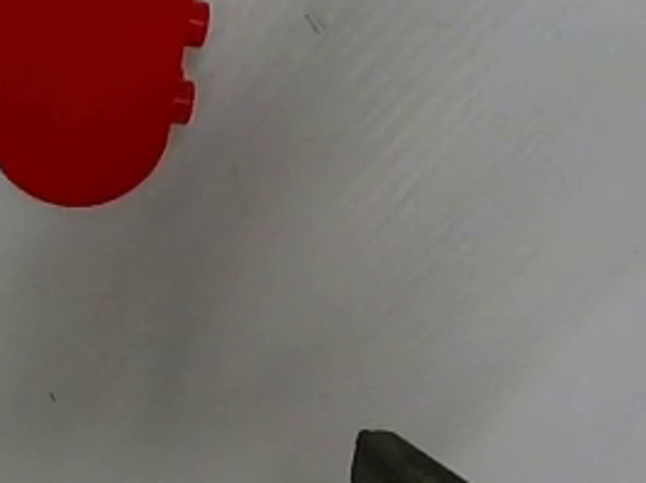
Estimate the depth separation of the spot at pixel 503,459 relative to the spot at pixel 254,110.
~5.7 centimeters.
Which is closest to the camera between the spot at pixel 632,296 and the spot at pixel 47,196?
The spot at pixel 47,196.
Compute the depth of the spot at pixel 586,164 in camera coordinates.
~26.3 centimeters.
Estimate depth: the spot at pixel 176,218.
~23.7 centimeters.
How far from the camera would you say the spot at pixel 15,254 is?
~22.8 centimeters.
